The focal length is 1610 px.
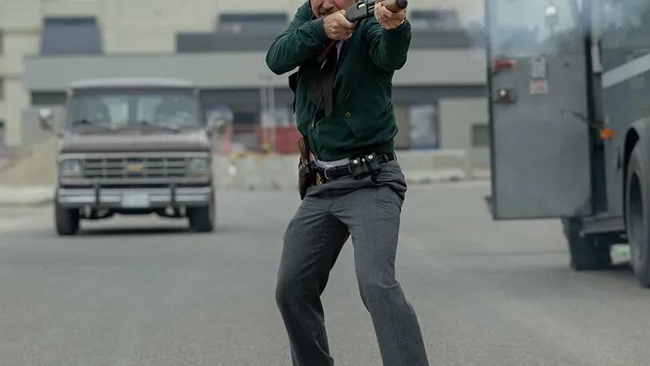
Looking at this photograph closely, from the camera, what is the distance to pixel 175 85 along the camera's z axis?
957 inches

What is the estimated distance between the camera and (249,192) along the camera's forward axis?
167 feet

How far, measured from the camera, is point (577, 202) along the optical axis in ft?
50.2

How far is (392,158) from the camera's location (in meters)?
6.65

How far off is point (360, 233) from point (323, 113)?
538mm

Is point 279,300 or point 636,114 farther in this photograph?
point 636,114

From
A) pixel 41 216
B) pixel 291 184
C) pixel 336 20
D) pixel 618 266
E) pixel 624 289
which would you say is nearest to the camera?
pixel 336 20

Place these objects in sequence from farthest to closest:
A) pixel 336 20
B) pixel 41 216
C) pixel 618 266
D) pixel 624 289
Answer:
pixel 41 216 → pixel 618 266 → pixel 624 289 → pixel 336 20

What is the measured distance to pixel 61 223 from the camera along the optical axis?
23834 mm

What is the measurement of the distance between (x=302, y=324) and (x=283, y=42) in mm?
1184

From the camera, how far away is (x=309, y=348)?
6.78 m

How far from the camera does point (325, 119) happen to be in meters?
6.61

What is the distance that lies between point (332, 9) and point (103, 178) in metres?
17.3

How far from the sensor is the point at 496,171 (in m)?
15.3

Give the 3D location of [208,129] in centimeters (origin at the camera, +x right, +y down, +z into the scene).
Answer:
(-175, -81, 2434)

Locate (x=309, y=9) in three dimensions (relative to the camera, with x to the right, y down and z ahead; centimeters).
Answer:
(-6, -72, 667)

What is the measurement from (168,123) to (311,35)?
17.9 meters

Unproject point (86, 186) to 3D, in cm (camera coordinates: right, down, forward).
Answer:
(-345, 5, 2339)

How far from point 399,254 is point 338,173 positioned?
41.1 feet

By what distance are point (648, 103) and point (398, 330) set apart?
7.54 metres

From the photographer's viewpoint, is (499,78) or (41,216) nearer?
(499,78)

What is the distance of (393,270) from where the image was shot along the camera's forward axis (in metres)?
6.39
